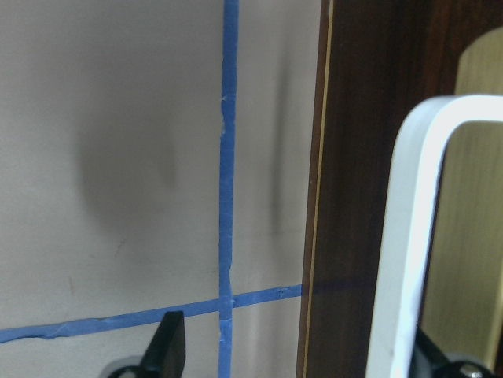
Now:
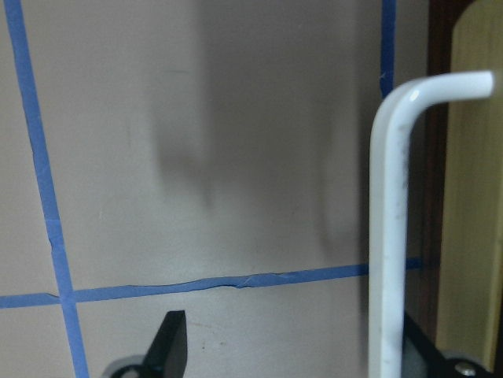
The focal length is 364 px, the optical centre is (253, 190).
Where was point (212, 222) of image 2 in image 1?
[10, 258]
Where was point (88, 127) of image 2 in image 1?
out of view
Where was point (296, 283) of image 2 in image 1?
[124, 329]
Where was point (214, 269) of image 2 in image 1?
[12, 318]
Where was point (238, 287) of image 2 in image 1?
[47, 337]
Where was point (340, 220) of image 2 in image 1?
[177, 254]
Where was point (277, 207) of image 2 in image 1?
[99, 239]
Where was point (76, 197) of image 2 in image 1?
out of view
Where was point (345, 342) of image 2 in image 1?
out of view
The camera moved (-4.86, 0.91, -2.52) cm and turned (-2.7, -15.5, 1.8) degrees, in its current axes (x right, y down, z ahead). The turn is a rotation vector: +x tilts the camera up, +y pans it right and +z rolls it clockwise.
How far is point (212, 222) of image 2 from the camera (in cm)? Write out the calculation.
Match in image 1: (10, 258)
Lens distortion: small
Corrected for the turn = (10, 258) rotated by (2.7, 15.5, -1.8) degrees = (136, 238)
Disparity in x = 136 - 212 = -76 px
Pixels from centre = 136 - 253 = -117 px
Depth = (focal length * move right - pixels from centre * move ahead) / disparity = (364 * (-4.86) - (-117) * (-2.52)) / (-76) = (-1769.04 - 294.84) / (-76) = -2063.88 / (-76) = 27.2 cm
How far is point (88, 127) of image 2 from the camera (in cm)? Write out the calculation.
Match in image 1: out of view, so can't triangulate
Depth ~ 24.6 cm
